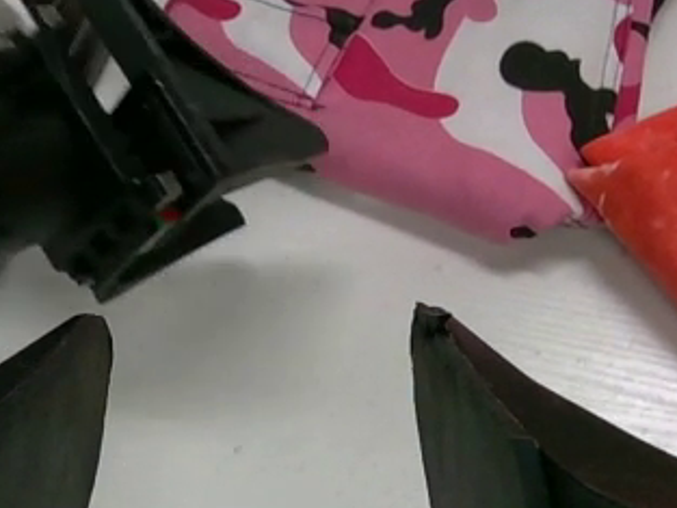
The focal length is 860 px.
**Question:** Find the depth of the surface at (247, 5). I need it in cm.
**Answer:** Around 47.6cm.

**Question:** Find the depth of the surface at (130, 141). I need it in cm.
**Answer:** Around 30.7cm.

**Question:** Find the depth of the surface at (606, 271). I need it in cm.
**Answer:** Around 40.3cm.

**Question:** Between the surface at (660, 11) and the surface at (260, 496), which is nearer the lens?
**Answer:** The surface at (260, 496).

**Question:** What's the length of the vector from the surface at (368, 312) to the surface at (660, 11), in cm?
**Answer:** Around 22.5cm.

